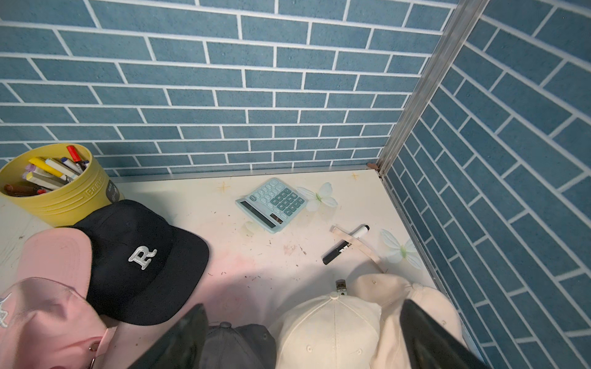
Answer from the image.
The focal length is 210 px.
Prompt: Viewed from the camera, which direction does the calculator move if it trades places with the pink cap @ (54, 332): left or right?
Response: left

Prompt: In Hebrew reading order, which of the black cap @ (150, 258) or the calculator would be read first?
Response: the calculator

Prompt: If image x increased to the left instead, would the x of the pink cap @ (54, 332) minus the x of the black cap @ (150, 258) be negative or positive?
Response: positive

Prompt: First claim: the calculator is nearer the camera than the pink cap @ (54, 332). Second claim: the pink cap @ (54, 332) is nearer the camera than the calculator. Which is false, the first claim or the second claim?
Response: the first claim

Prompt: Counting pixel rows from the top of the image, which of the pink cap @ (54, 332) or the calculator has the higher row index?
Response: the pink cap

